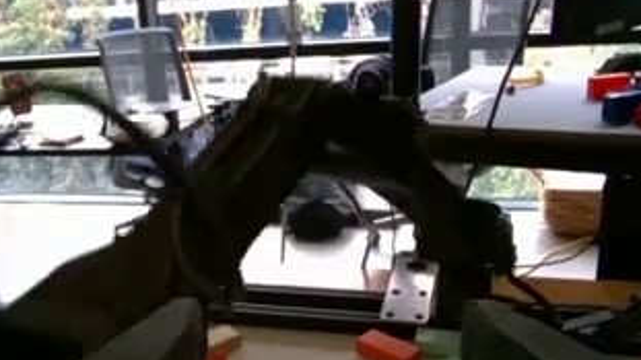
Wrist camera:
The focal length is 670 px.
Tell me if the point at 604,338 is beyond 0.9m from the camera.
No
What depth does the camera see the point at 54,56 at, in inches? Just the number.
138.6
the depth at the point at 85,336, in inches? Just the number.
9.3
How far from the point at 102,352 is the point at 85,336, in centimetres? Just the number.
17.2
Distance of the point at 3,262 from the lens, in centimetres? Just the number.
316.6
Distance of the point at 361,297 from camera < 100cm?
Yes
